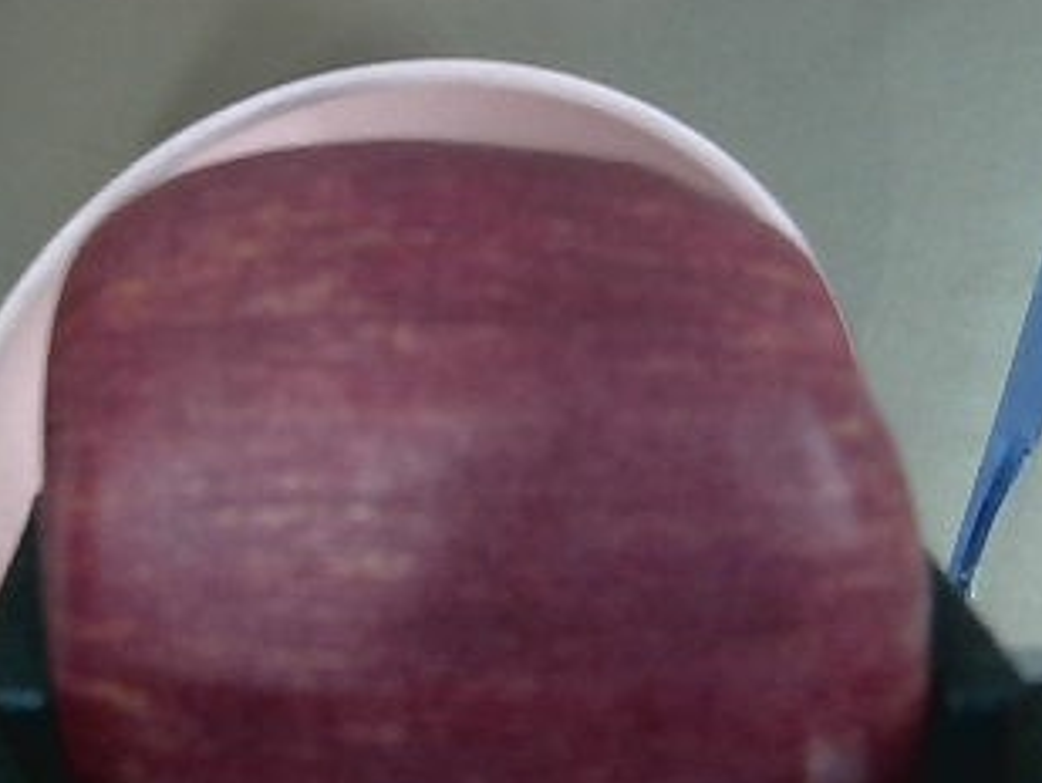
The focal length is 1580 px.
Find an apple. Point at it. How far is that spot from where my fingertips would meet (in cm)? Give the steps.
Where the fingertips would meet: pixel (458, 570), depth ≈ 15.9 cm
Apple: pixel (487, 595), depth ≈ 10.5 cm
Ahead = object depth - fingertip depth = 10.5 - 15.9 = -5.4 cm
Right of the fingertips ≈ -0.2 cm
Down from the fingertips ≈ -1.1 cm
Straight-line distance = sqrt(ahead^2 + right^2 + down^2) = sqrt((-5.4)^2 + (-0.2)^2 + (-1.1)^2) = 5.5 cm
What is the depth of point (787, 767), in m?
0.108
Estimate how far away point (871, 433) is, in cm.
11.9
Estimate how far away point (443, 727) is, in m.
0.103
